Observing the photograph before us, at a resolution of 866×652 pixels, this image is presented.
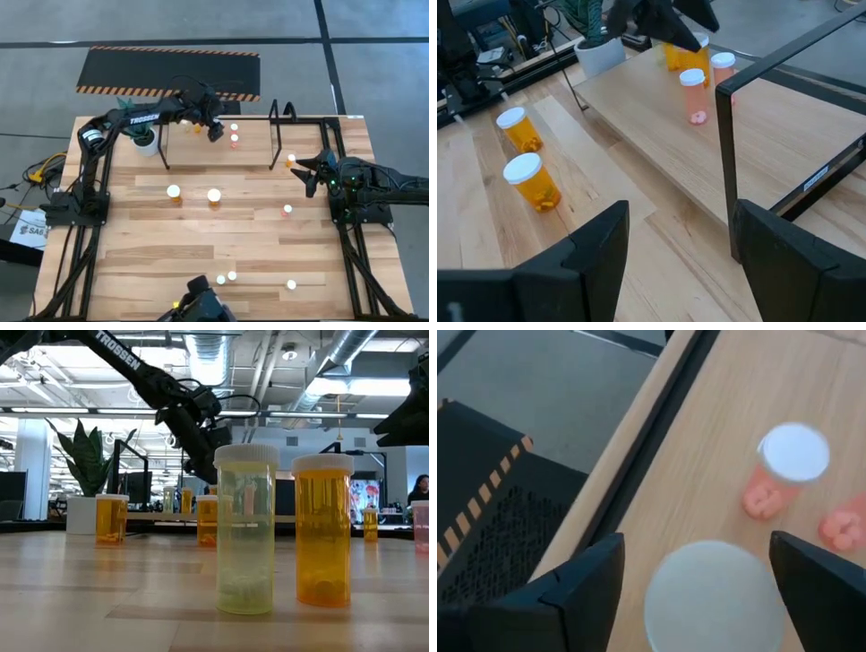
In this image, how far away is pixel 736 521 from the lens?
168mm

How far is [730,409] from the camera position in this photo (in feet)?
0.643

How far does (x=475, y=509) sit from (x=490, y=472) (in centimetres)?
15.2

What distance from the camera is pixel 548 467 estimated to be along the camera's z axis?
544 millimetres

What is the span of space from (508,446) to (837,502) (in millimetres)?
1276

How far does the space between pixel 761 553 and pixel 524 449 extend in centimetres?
122.4

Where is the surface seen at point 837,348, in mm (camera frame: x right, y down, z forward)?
(134, -104, 208)

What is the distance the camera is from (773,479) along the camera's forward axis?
0.120 m

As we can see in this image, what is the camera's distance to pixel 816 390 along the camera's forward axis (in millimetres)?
196

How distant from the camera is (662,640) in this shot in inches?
3.56

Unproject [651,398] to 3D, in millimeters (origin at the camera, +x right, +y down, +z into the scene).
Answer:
(0, -73, 240)

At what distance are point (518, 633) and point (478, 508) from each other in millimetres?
1260

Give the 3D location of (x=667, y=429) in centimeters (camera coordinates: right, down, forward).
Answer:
(1.1, -4.0, 19.7)

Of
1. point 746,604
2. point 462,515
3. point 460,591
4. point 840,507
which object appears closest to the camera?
point 746,604

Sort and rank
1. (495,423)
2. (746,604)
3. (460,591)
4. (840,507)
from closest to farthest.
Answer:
(746,604) → (840,507) → (460,591) → (495,423)

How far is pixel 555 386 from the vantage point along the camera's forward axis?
1.352 m

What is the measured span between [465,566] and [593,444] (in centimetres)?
79.1

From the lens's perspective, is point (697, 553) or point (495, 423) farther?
point (495, 423)

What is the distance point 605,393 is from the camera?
4.299 ft

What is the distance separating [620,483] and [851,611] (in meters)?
0.162

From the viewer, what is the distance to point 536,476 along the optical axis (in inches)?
21.31

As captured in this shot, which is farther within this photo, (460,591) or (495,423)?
(495,423)

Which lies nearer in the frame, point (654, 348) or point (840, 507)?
point (840, 507)
